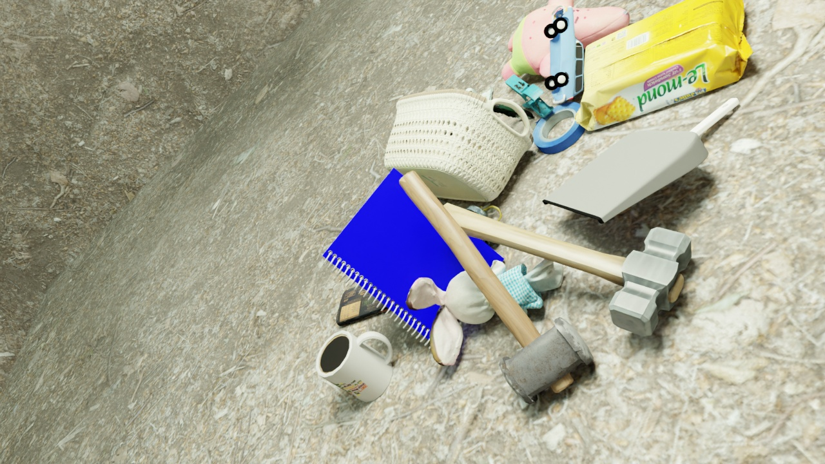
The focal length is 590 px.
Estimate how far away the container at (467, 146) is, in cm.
98.9
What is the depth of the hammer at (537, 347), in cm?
72.3
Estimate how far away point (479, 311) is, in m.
0.746
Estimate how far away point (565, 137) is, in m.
0.945
